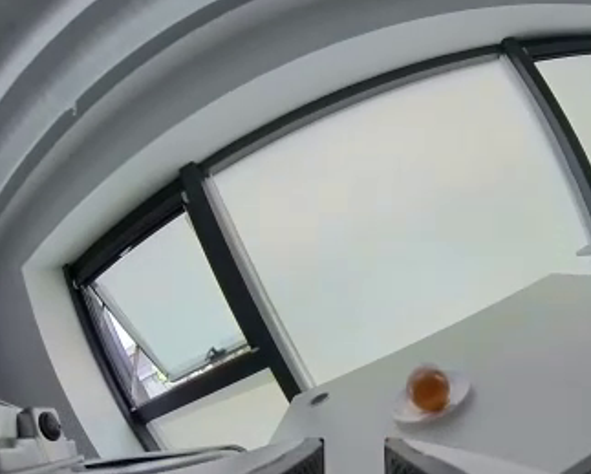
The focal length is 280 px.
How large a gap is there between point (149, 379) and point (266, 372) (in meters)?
0.845

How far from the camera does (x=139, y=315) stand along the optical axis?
1.462 metres

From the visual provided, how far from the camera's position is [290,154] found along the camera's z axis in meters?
1.273

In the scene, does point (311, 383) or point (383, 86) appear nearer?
point (311, 383)

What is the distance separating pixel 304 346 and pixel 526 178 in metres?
1.306

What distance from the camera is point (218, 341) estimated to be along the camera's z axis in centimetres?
141.7

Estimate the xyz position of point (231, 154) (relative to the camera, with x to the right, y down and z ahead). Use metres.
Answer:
(-0.287, -0.368, 1.264)

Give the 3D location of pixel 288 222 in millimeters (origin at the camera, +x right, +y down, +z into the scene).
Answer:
(-32, -64, 1224)

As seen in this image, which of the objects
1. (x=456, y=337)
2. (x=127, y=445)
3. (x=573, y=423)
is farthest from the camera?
(x=127, y=445)

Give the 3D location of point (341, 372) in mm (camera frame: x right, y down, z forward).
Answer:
(185, 579, 1077)

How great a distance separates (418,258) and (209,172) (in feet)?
3.291

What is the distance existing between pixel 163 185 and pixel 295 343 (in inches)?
37.41

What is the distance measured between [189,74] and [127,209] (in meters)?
0.683

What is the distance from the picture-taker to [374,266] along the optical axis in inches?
44.24

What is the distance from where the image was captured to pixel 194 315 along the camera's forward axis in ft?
4.645

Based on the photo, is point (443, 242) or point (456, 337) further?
point (443, 242)

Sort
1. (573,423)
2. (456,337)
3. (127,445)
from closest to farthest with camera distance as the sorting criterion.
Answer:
1. (573,423)
2. (456,337)
3. (127,445)

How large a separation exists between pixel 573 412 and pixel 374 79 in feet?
4.473

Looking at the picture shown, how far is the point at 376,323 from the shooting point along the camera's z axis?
1.085 metres

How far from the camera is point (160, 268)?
140.8 cm

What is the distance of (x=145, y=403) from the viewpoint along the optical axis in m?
1.188

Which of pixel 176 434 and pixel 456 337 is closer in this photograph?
pixel 456 337

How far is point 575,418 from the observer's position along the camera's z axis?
0.539 ft
